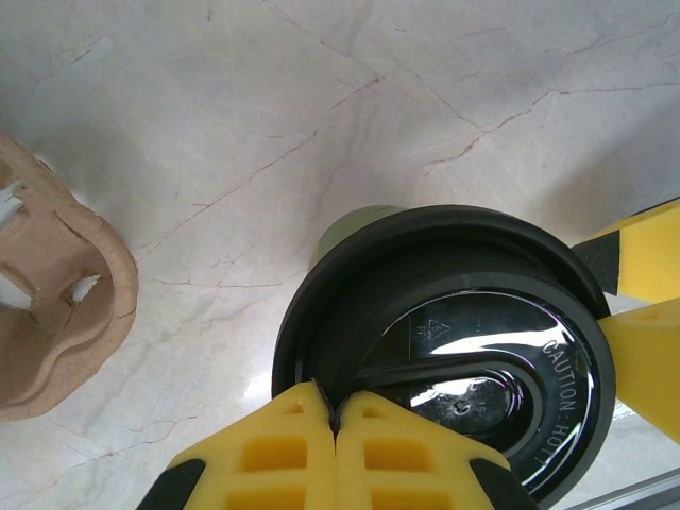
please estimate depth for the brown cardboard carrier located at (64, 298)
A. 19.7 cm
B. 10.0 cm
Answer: A. 19.7 cm
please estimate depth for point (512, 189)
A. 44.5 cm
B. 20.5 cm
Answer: B. 20.5 cm
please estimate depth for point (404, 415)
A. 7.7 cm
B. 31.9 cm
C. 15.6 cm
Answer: A. 7.7 cm
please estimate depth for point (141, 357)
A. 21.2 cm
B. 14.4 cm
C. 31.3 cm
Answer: A. 21.2 cm
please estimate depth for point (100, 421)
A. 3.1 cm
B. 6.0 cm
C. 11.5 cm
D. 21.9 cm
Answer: D. 21.9 cm
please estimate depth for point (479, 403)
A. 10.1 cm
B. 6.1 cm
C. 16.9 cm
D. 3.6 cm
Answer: A. 10.1 cm
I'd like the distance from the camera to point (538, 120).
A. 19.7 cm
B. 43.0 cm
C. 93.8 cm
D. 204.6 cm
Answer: A. 19.7 cm
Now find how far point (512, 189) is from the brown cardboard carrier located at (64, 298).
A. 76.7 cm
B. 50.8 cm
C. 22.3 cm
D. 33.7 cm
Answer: C. 22.3 cm
